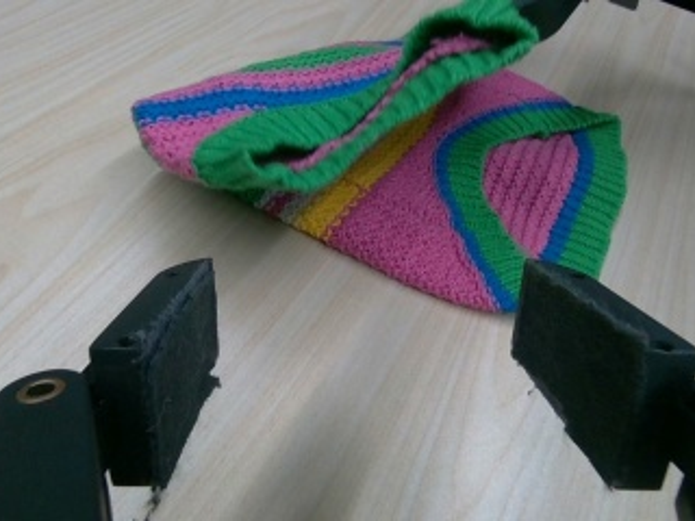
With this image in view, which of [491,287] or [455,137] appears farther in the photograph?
[455,137]

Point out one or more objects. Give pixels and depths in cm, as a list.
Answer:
- hat [387, 163]: 21.0 cm

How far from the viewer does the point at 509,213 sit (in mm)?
206

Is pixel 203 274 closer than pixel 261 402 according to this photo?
Yes

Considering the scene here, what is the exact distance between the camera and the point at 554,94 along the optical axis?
0.883ft

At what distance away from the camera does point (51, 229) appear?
0.17 m

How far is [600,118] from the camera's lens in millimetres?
256

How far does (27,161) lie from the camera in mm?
185

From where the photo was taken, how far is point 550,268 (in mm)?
94

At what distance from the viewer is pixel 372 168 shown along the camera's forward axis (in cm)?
20.8

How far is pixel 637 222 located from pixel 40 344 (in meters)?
0.25

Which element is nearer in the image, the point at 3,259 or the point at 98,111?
the point at 3,259

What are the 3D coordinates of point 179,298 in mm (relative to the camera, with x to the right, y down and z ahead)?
(-29, 7, 81)

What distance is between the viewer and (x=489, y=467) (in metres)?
0.15

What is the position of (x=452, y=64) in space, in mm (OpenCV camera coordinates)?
(32, -60, 146)

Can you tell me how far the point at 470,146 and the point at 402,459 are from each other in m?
0.15

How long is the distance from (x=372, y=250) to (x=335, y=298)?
0.03 metres
